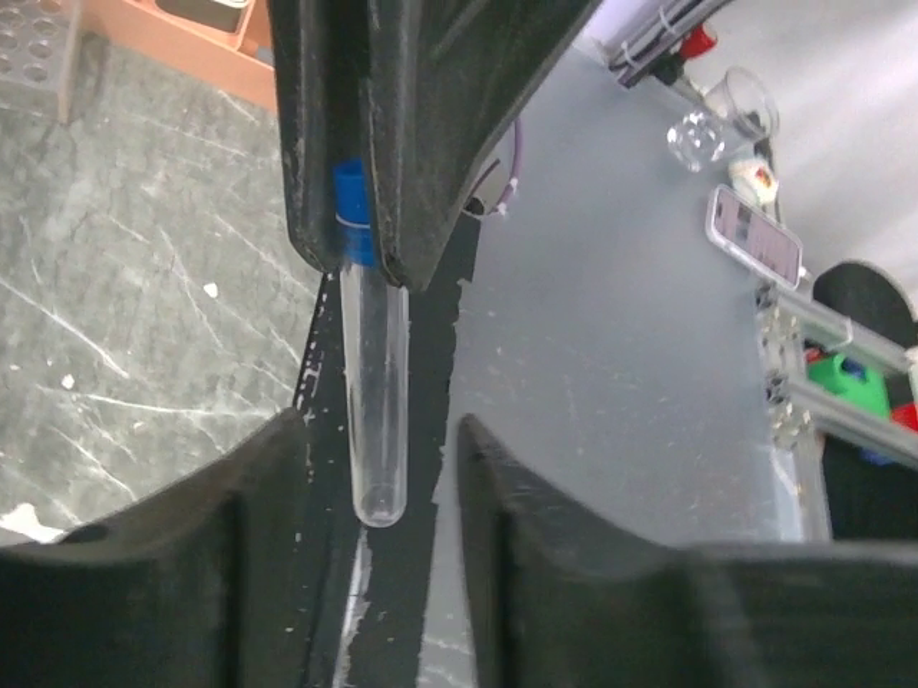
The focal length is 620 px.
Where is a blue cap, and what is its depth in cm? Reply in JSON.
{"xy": [350, 178], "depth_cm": 9.6}
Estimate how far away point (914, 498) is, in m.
0.781
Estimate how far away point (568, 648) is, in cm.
5.3
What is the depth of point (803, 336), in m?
0.734
